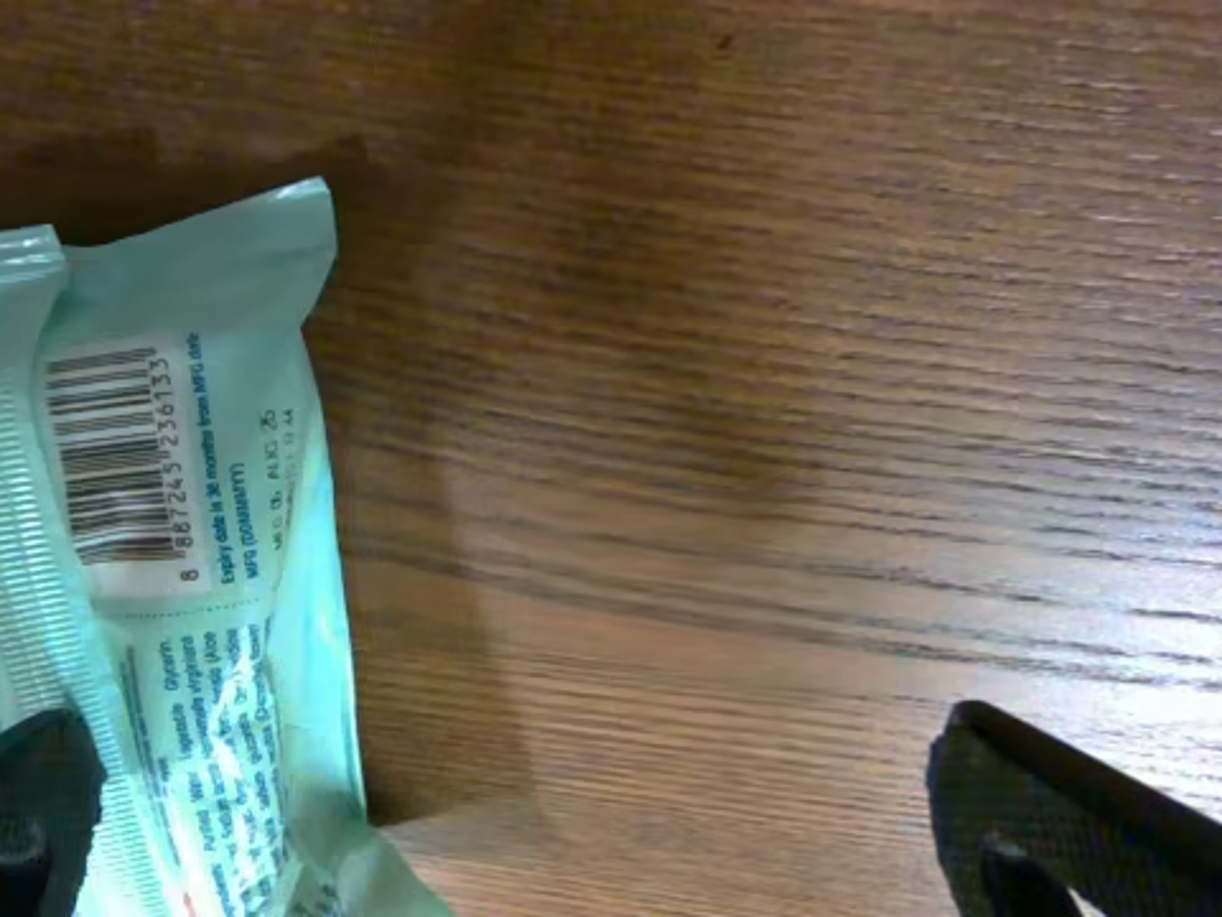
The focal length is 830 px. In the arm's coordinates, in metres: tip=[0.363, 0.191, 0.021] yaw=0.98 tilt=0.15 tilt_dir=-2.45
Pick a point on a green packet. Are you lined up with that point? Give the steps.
Green packet: at (47, 403)
Going straight down, the gripper lands at: (557, 600)
Offset right in the picture ≈ -0.058 m
Offset up in the picture ≈ 0.036 m
Picture right, in the arm's axes = (cos(yaw), sin(yaw)) = (cos(0.98), sin(0.98)) = (0.557, 0.830)
Picture up, in the arm's axes = (-sin(yaw), cos(yaw)) = (-0.830, 0.557)
Move = offset right · picture right + offset up · picture up = -0.058 · (0.557, 0.830) + 0.036 · (-0.830, 0.557) = (-0.062, -0.028) m
New position = tip + move = (0.363, 0.191) + (-0.062, -0.028) = (0.301, 0.163) m
Distance to move = √((-0.062)² + (-0.028)²) = 0.068 m
Lined up (within 0.02 m)? 0.068 ≥ 0.02, so no
